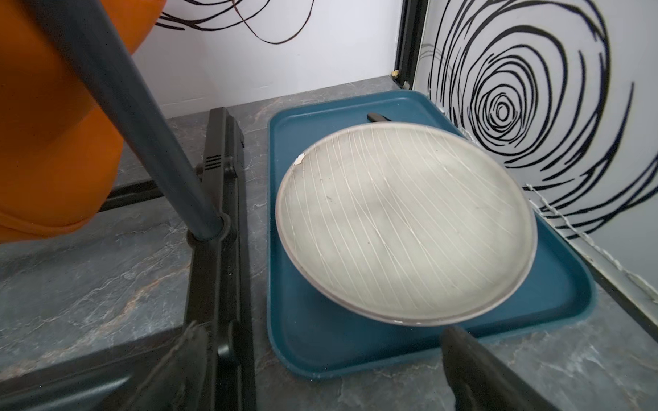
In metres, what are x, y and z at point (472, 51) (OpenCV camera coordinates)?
(0.191, -0.191, 0.322)

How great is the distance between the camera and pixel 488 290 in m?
0.163

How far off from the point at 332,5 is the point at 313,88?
11.9cm

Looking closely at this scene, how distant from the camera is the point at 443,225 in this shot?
0.202 m

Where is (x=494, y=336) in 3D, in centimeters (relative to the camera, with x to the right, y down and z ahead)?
(10.5, 7.8, 15.8)

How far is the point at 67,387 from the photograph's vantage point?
142 millimetres

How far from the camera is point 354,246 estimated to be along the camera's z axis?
193 millimetres

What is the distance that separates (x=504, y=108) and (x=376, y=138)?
16.4 centimetres

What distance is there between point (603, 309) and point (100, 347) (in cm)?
35.1

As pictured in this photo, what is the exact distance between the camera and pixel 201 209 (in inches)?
6.46

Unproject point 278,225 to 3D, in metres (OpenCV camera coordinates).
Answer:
(-0.040, 0.015, 0.194)

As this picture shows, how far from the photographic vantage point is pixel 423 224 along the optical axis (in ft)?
0.672

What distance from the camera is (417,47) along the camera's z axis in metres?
0.421

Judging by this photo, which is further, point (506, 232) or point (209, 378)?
point (506, 232)

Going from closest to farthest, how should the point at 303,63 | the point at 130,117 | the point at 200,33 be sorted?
the point at 130,117
the point at 200,33
the point at 303,63

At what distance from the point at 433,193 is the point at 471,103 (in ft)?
0.644

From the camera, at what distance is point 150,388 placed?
67 millimetres

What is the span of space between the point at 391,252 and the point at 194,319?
0.456 feet

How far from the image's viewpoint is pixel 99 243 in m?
0.233

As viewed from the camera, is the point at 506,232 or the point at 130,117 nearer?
the point at 130,117

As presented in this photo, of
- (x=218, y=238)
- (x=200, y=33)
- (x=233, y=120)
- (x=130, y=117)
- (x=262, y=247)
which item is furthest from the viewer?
(x=200, y=33)

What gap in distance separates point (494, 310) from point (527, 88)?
22.5 cm

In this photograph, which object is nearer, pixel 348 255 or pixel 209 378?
pixel 209 378
